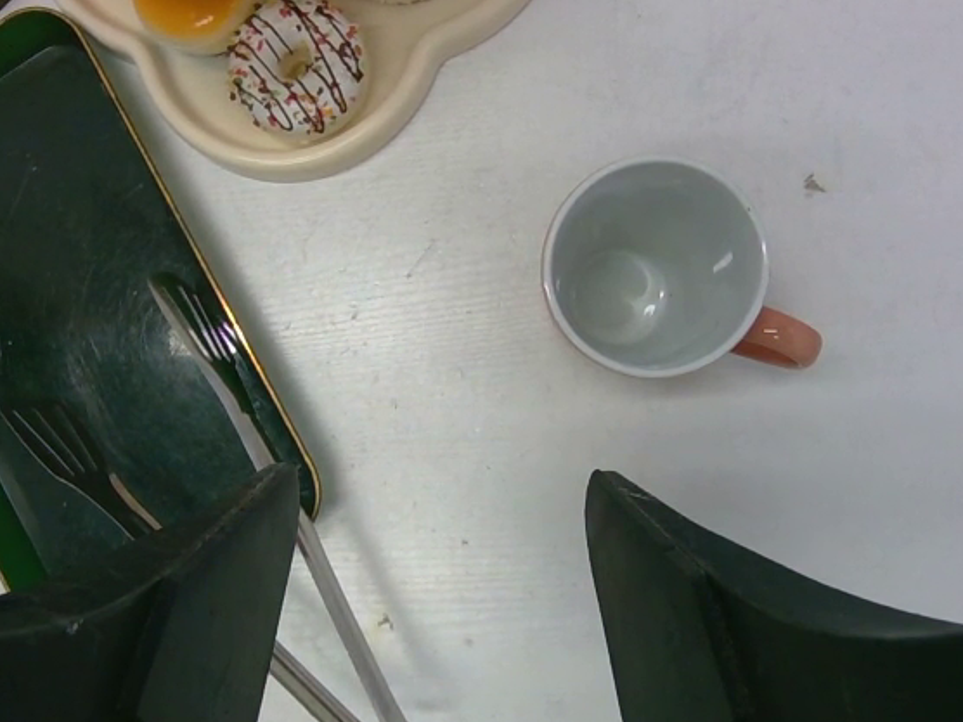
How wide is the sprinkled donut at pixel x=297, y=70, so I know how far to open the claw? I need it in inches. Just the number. 2.6
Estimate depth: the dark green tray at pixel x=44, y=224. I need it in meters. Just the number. 0.374
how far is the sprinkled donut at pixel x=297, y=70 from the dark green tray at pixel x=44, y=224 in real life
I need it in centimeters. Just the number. 16.9
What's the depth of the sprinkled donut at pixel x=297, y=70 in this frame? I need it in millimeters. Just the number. 331
